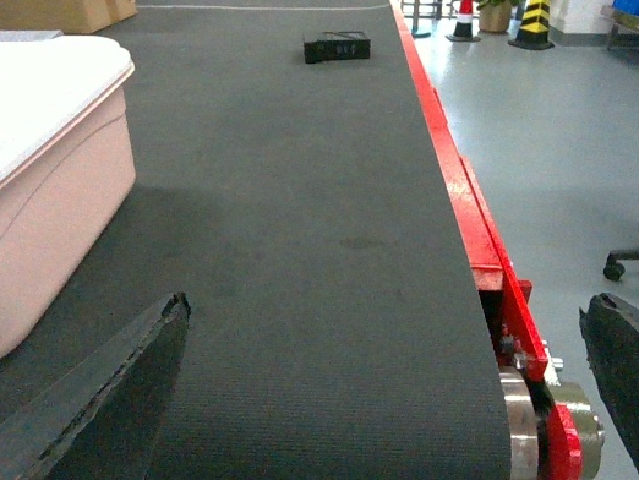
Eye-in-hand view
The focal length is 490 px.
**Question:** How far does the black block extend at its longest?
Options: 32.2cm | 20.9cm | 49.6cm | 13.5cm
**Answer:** 13.5cm

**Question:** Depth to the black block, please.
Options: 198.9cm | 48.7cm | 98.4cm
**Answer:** 98.4cm

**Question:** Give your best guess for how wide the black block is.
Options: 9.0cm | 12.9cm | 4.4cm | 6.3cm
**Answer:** 6.3cm

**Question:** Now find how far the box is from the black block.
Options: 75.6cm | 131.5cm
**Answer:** 75.6cm

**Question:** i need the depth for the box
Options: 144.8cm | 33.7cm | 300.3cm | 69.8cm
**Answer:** 33.7cm

